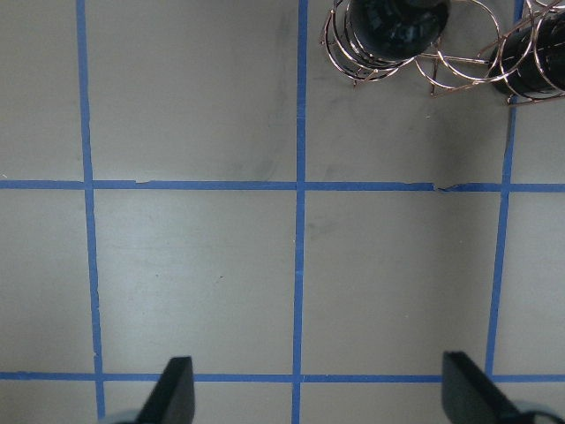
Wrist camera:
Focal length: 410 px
Is the spot at (282,174) less than 100 cm away from where the picture was taken?
(A) No
(B) Yes
Answer:
(B) Yes
What depth does the camera see the spot at (24,332) at?
(A) 75.8 cm
(B) 49.5 cm
Answer:
(B) 49.5 cm
what is distance of the spot at (256,143) to the camera
(A) 46.3 cm
(B) 22.8 cm
(C) 94.1 cm
(D) 191.2 cm
Answer:
(A) 46.3 cm
Let me know the depth of the spot at (162,126).
(A) 46.0 cm
(B) 16.7 cm
(C) 27.7 cm
(D) 76.3 cm
Answer:
(A) 46.0 cm
